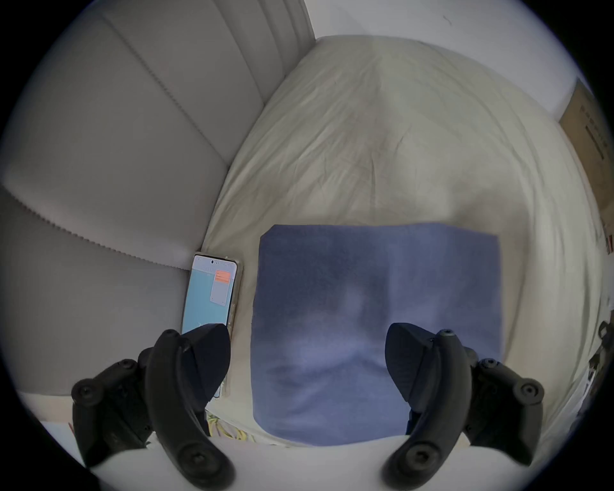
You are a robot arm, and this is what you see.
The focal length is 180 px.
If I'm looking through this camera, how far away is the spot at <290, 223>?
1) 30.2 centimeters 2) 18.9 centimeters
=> 2) 18.9 centimeters
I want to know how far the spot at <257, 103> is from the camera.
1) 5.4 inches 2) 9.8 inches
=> 2) 9.8 inches
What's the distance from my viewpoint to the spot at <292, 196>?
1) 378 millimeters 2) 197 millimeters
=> 2) 197 millimeters
